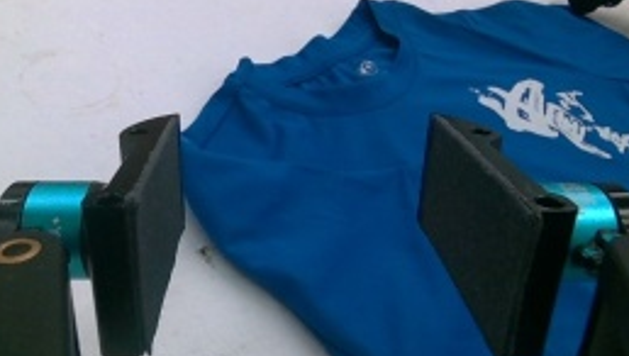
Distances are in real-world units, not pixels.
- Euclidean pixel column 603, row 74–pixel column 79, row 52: 33.8 cm.
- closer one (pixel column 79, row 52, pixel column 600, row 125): Pixel column 79, row 52.
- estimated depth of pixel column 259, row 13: 35.0 cm.
